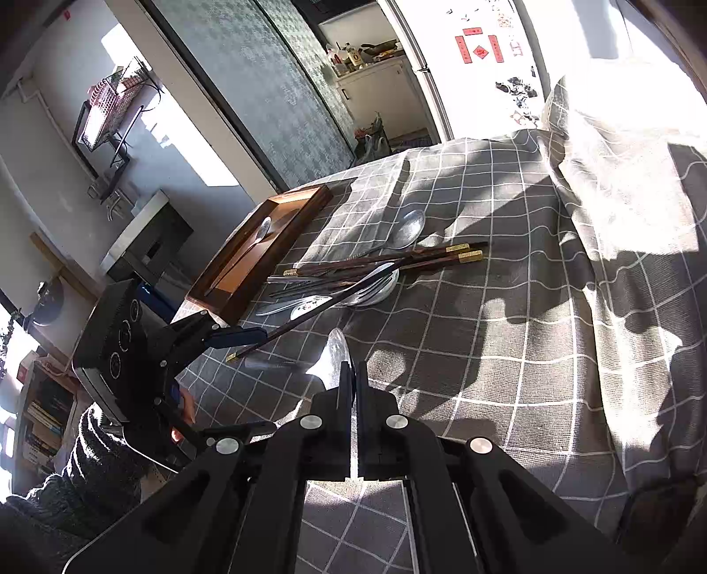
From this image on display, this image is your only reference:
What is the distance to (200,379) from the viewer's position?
0.305 m

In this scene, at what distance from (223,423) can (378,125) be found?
1.958m

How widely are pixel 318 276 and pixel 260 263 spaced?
102 mm

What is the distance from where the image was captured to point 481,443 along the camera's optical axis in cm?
6.6

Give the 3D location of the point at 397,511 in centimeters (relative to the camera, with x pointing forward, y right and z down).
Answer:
(13.0, 2.8, 13.5)

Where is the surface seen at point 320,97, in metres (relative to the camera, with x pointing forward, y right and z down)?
(1.439, -0.214, -1.329)

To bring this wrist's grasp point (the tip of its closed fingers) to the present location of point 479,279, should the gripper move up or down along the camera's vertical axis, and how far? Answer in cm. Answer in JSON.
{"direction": "up", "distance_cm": 5.2}

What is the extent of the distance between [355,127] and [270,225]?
1.861 meters

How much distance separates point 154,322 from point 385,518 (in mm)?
1436

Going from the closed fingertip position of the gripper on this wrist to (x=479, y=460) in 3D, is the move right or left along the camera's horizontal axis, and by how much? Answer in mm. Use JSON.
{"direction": "right", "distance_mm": 34}

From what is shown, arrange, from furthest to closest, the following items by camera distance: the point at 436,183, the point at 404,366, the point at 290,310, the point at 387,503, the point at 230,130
the point at 230,130, the point at 436,183, the point at 290,310, the point at 404,366, the point at 387,503

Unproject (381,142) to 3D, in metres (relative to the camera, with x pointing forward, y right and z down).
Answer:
(1.613, 0.194, -1.048)

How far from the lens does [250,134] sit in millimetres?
879

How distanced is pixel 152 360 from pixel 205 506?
20.4cm

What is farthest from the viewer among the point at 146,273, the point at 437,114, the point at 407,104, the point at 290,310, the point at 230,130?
the point at 407,104

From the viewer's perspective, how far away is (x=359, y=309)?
25.5 centimetres

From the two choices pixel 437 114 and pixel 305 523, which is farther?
pixel 437 114

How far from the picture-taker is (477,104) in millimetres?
623

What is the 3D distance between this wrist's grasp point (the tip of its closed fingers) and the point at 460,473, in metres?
0.074

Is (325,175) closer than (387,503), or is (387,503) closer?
(387,503)

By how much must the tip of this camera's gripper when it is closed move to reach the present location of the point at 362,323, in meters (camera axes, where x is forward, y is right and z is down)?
(0.114, 0.007, -0.013)

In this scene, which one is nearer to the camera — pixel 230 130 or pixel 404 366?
pixel 404 366

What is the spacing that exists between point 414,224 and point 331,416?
0.756 feet

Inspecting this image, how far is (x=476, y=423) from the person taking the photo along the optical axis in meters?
0.145

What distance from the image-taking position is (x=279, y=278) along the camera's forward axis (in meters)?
0.354

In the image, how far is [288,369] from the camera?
0.249m

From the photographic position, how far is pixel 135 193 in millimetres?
870
